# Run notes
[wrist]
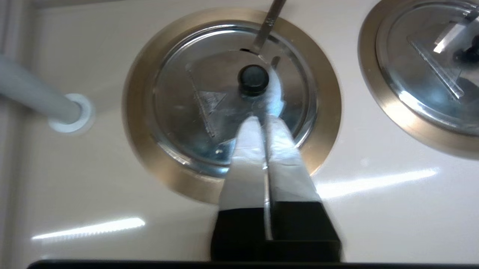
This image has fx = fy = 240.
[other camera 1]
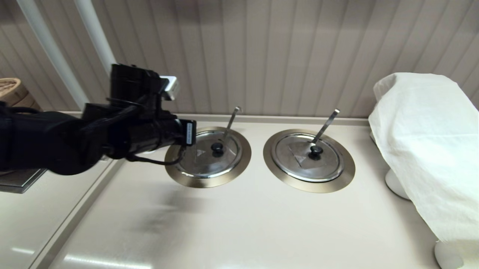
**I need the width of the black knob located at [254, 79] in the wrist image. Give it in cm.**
4.2

